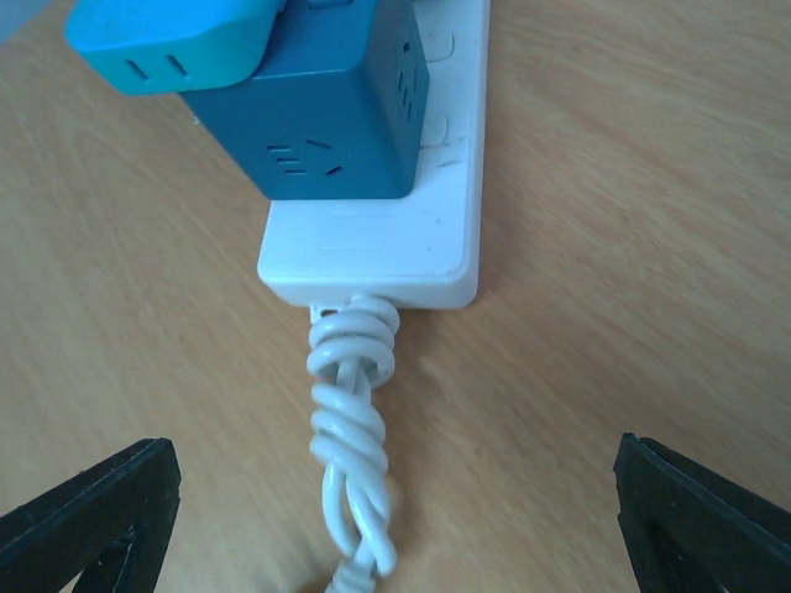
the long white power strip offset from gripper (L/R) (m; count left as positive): 0.009
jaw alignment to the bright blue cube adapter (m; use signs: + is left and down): 0.053, -0.076
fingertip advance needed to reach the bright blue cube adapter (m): 0.056
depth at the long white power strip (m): 0.166
